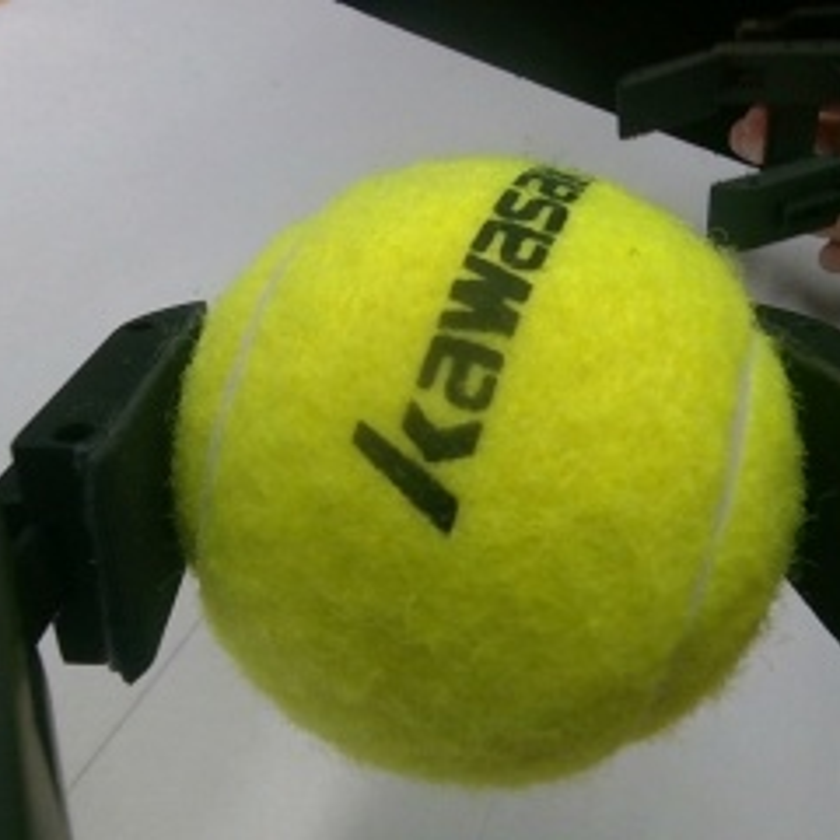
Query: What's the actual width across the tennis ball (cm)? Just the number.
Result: 6.5
